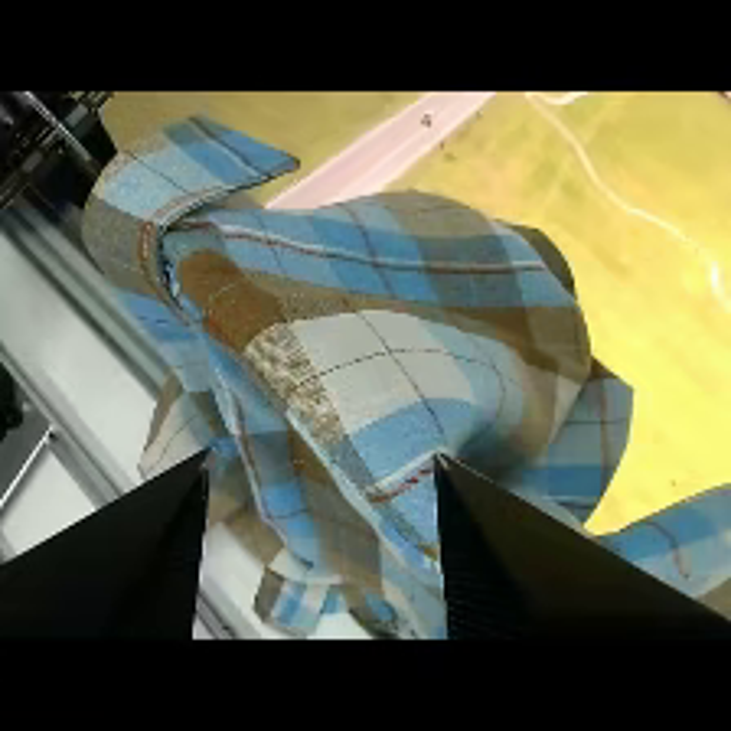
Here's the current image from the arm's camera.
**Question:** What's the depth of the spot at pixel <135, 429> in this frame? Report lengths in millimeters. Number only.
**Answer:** 644

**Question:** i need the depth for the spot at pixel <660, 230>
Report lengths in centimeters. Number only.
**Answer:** 46.5

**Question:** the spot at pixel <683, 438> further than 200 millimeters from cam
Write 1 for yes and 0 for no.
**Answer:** 1

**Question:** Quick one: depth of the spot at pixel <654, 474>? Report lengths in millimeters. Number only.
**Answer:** 448

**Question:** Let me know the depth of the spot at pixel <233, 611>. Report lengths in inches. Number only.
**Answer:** 21.8

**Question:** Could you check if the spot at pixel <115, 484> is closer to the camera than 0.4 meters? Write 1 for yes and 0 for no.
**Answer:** 0

